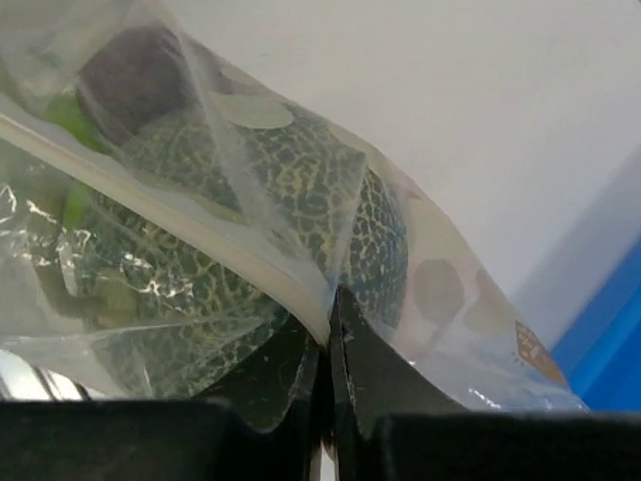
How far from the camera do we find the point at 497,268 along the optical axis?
0.514m

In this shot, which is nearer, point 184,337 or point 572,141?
point 184,337

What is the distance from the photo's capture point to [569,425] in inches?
1.33

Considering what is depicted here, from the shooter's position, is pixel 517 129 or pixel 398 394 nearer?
pixel 398 394

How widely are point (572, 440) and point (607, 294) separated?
51.2cm

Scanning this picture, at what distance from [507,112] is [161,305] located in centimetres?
47.2

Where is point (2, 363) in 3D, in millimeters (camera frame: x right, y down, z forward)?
(-238, 92, 424)

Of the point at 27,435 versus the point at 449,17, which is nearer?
the point at 27,435

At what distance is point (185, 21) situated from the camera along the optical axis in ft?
1.671

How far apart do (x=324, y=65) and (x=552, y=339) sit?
336 millimetres

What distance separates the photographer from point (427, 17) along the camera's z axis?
1.830 ft

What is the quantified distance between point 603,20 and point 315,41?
0.338m

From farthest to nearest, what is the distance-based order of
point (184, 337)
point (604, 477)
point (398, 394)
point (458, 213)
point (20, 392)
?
point (458, 213)
point (20, 392)
point (184, 337)
point (398, 394)
point (604, 477)

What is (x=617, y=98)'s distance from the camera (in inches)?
22.88

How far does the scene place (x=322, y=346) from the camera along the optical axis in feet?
0.334

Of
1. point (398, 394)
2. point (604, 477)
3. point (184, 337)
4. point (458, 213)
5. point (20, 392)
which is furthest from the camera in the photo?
point (458, 213)

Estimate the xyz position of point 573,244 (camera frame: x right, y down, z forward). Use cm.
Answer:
(24.9, 0.4, 53.4)

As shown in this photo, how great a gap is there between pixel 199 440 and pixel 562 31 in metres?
0.663

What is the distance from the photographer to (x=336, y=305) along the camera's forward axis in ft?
0.411

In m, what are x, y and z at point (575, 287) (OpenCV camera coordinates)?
(0.246, 0.045, 0.524)

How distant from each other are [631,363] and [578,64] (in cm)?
31.6

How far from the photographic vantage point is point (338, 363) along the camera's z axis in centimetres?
9.3

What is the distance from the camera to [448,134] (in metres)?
0.534
